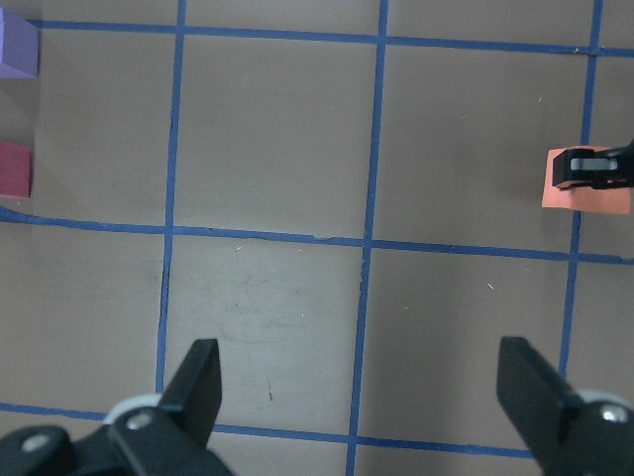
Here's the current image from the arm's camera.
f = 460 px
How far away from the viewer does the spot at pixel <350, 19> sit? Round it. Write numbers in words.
fifty-four centimetres
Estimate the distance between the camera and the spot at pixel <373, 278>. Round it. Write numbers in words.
fifty-five centimetres
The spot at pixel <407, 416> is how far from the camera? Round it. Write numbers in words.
fifty-five centimetres
